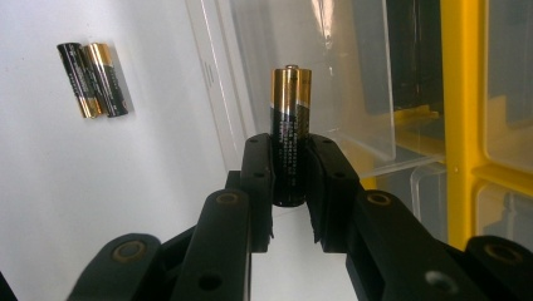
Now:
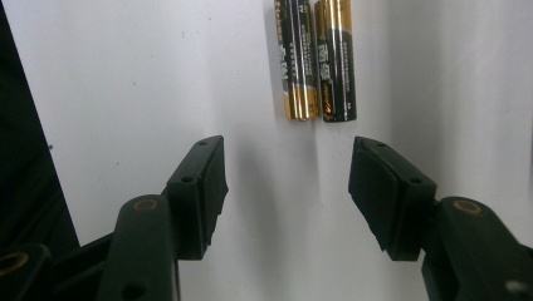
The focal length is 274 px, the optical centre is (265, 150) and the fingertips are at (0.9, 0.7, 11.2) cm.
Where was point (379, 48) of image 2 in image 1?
[140, 70]
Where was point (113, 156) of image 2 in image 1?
out of view
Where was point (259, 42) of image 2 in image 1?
[60, 70]
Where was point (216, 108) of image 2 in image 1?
[39, 114]
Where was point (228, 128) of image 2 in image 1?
[50, 126]
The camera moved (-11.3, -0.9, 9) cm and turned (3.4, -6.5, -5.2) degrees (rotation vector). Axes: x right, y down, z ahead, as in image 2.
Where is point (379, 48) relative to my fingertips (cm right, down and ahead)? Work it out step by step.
In image 1: (140, 70)
Lens distortion: small
With the camera's turn undone = (140, 70) rotated by (-3.4, 6.5, 5.2) degrees = (184, 81)
Parallax in x = 184 - 379 = -195 px
Pixels from centre = 184 - 265 = -81 px
Depth = (focal length * move right - pixels from centre * move ahead) / parallax = (274 * (-11.3) - (-81) * 9) / (-195) = (-3096.2 - (-729)) / (-195) = -2367.2 / (-195) = 12.1 cm
Right of the camera = (x - centre x) * depth / focal length = (379 - 265) * 12.1 / 274 = 5.0 cm
Down from the camera = (y - centre y) * depth / focal length = (48 - 150) * 12.1 / 274 = -4.5 cm
From the fingertips = (right, down, depth) - fingertips = (5.0, -4.5, 12.1) - (0.9, 0.7, 11.2) = (4.1, -5.2, 0.9) cm
Would closing now pinch that exact spot? no
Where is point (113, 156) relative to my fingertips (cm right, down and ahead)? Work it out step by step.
In image 1: out of view, so can't triangulate
Depth by eye ≈ 12.6 cm
Right of the camera = (x - centre x) * depth / focal length = (113 - 265) * 12.6 / 274 = -7.0 cm
Down from the camera = (y - centre y) * depth / focal length = (156 - 150) * 12.6 / 274 = 0.3 cm
From the fingertips = (right, down, depth) - fingertips = (-7.0, 0.3, 12.6) - (0.9, 0.7, 11.2) = (-7.9, -0.4, 1.4) cm
Would closing now pinch that exact spot? no
